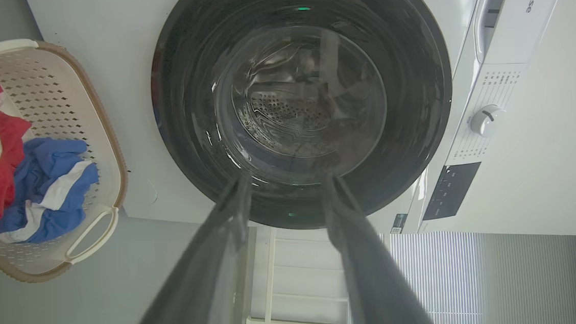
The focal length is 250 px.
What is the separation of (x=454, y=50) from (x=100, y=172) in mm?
663

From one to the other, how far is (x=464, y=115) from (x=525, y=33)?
151 mm

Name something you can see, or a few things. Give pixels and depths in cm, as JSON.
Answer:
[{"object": "door", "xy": [300, 104], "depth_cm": 49.9}]

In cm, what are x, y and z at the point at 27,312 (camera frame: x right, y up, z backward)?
(-48.5, -28.0, -45.2)

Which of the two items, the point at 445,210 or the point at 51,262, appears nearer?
the point at 51,262

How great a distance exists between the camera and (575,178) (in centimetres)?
51.9

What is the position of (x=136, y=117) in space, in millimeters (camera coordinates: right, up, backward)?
(-300, 89, -499)

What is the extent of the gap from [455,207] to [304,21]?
0.526 meters

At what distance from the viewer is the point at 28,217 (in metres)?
0.357

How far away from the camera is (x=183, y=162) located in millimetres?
495

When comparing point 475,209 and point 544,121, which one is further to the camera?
point 475,209

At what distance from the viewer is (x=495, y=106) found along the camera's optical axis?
433 mm

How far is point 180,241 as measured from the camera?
100.3 cm

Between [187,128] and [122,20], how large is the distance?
19.9 centimetres

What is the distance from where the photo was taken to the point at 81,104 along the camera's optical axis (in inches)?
16.47

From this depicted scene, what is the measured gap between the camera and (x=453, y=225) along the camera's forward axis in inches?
23.91

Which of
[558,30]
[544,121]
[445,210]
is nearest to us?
[558,30]

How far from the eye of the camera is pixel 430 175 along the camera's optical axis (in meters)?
0.515
